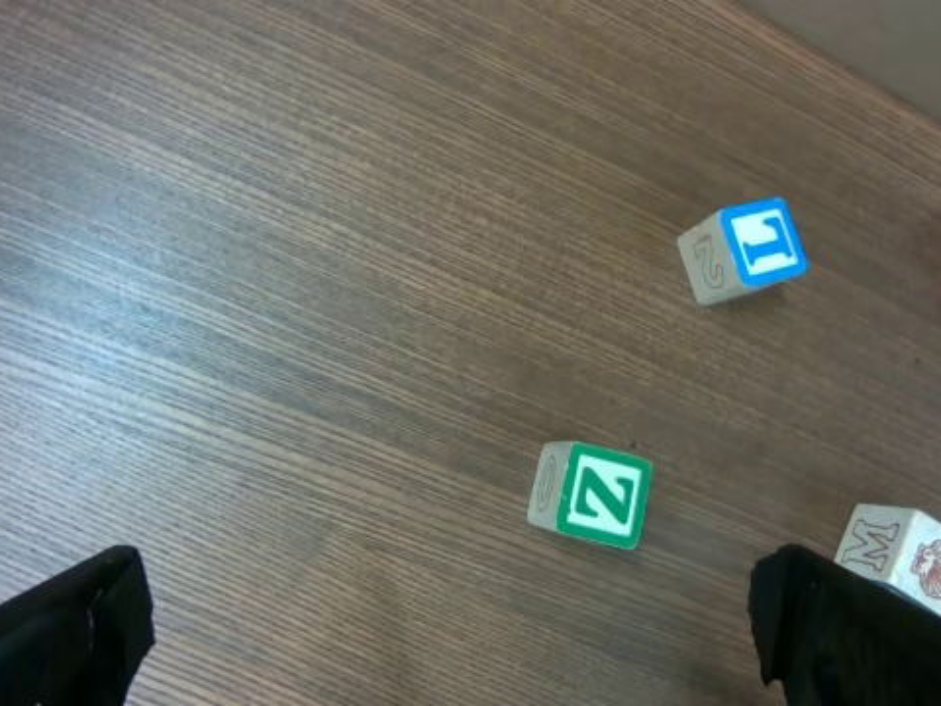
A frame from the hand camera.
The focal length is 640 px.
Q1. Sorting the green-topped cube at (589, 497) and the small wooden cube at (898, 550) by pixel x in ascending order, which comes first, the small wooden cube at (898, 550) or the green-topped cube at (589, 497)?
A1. The green-topped cube.

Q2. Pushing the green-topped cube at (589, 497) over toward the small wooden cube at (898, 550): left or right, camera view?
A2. Right.

